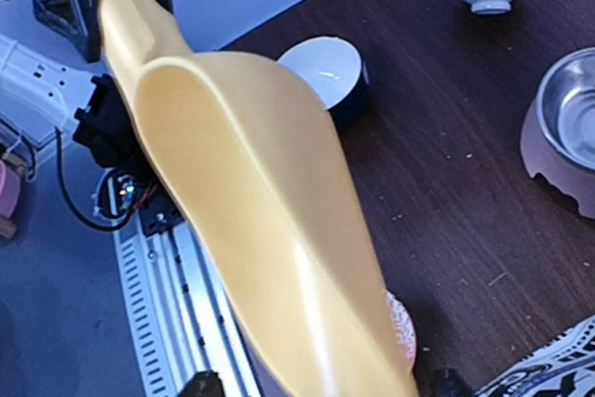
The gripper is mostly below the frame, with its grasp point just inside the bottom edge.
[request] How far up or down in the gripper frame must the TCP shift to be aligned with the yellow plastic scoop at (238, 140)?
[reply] You'd move 1.9 in up.
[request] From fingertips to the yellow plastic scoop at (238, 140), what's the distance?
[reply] I'd put it at 2.3 in.
